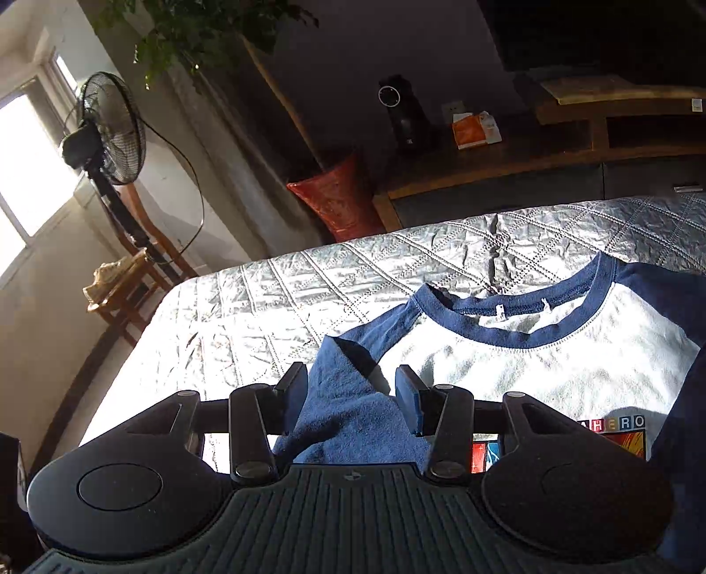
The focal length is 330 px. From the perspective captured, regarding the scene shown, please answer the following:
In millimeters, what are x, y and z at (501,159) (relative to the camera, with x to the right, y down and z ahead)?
(355, -330, 687)

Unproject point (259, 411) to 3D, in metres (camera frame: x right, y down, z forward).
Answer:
(-0.024, 0.030, 0.081)

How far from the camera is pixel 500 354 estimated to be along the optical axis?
228 millimetres

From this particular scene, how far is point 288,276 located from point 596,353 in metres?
0.384

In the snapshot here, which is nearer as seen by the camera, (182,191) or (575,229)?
(575,229)

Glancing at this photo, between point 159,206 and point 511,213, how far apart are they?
122.6 centimetres

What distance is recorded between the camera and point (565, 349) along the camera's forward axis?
20.3 cm

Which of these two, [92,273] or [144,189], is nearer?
[144,189]

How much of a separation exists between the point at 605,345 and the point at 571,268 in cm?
8.5

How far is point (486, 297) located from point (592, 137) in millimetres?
602

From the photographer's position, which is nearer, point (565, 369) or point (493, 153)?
point (565, 369)

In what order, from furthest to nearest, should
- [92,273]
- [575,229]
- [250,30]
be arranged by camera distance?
[92,273] → [250,30] → [575,229]

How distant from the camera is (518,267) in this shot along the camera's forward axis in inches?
10.95

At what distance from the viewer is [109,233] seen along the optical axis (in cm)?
177.1

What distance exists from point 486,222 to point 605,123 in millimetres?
524

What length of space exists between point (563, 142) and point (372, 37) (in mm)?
598

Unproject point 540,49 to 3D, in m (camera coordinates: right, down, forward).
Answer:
(0.454, -0.598, 0.533)

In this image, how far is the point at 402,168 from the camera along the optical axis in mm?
873

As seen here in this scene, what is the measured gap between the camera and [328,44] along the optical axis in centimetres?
78.3

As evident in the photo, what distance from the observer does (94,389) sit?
150.9 centimetres

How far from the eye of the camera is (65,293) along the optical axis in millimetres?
1575

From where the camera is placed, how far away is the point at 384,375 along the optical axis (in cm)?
26.7

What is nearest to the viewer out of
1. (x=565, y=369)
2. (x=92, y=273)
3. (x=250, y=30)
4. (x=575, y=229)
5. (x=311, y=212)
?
(x=565, y=369)
